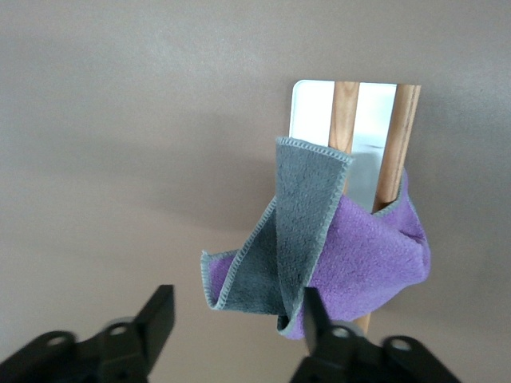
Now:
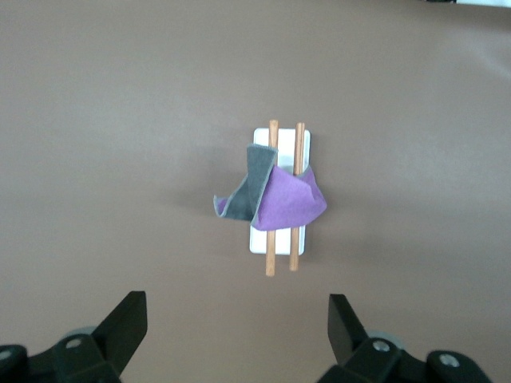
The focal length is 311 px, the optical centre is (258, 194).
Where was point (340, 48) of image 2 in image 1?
out of view
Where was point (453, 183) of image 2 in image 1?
out of view
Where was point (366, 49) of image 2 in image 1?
out of view
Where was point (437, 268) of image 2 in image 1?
out of view
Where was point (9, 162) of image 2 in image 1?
out of view
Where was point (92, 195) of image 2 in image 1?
[25, 186]
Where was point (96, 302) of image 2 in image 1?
[59, 327]
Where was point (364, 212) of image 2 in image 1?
[486, 243]
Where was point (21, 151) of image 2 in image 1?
out of view
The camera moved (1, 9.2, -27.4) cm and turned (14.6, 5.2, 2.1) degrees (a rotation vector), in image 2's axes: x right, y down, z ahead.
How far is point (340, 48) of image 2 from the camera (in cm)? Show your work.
Match in image 1: out of view, so can't triangulate
Depth ~ 57.3 cm
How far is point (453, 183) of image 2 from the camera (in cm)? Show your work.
Match in image 1: out of view, so can't triangulate
Depth ~ 58.7 cm
